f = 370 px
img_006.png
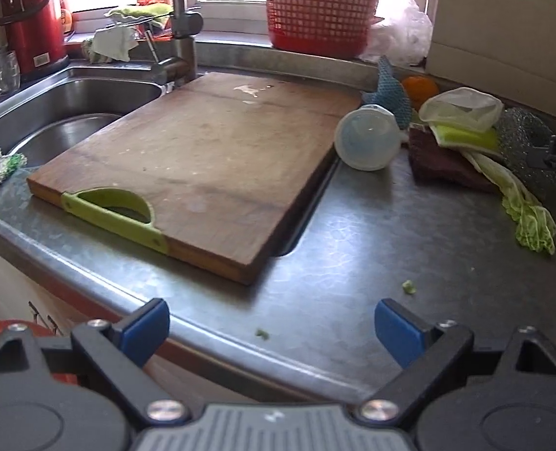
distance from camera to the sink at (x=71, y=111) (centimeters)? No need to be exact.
About 65 centimetres
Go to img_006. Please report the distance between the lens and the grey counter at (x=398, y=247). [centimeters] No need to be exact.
About 28 centimetres
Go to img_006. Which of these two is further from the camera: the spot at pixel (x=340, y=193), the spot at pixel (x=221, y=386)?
The spot at pixel (x=340, y=193)
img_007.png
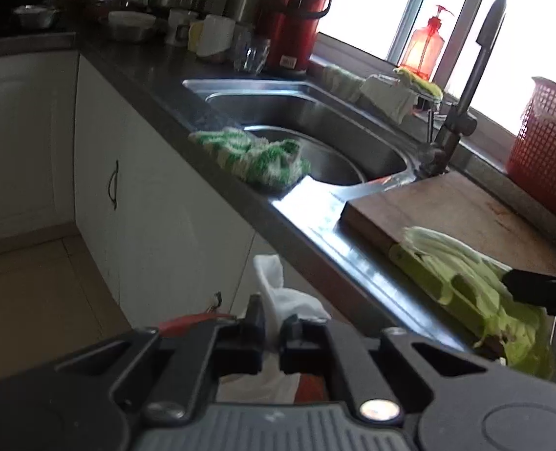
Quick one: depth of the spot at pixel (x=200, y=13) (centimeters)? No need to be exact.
About 80 centimetres
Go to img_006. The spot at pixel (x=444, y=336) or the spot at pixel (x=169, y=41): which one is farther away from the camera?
The spot at pixel (x=169, y=41)
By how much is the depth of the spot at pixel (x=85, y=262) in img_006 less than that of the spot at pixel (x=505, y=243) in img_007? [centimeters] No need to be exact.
17 centimetres
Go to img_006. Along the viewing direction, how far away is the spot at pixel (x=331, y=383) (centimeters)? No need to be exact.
About 19 centimetres
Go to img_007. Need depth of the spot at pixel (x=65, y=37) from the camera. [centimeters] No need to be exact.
About 70 centimetres
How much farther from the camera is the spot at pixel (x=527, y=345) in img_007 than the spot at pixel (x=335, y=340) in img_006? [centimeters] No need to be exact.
4 centimetres
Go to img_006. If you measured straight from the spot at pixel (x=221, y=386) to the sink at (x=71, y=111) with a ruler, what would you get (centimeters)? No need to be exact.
About 69 centimetres
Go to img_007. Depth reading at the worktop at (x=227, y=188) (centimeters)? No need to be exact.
About 38 centimetres
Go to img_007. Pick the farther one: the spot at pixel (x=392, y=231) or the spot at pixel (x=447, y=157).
The spot at pixel (x=447, y=157)
